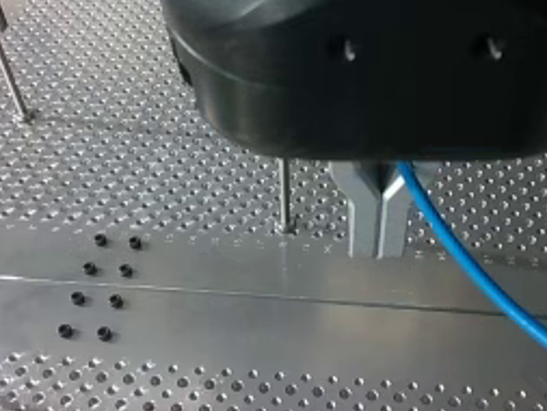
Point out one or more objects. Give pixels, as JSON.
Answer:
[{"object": "blue cable", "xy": [530, 325]}]

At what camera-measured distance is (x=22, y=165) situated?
65.5 centimetres

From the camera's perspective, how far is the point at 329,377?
0.494 m

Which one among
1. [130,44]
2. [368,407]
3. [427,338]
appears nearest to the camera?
[368,407]

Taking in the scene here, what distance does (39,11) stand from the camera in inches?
32.75

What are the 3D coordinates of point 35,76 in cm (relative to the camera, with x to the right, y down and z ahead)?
(-25.9, -14.1, 74.6)

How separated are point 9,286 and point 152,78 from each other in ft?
0.938

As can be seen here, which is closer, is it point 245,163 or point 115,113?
point 245,163

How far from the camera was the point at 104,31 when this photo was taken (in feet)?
2.636

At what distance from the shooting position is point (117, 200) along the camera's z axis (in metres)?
0.621

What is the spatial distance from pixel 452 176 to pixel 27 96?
455 millimetres

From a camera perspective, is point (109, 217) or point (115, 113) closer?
point (109, 217)

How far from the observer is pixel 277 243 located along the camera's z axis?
581 millimetres

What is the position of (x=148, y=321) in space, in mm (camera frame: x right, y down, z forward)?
(-99, 92, 531)

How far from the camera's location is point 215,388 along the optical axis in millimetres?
492

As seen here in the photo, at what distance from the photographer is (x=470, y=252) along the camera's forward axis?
22.29 inches

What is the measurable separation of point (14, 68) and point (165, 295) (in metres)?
0.369

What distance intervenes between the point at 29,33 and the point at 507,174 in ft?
1.866
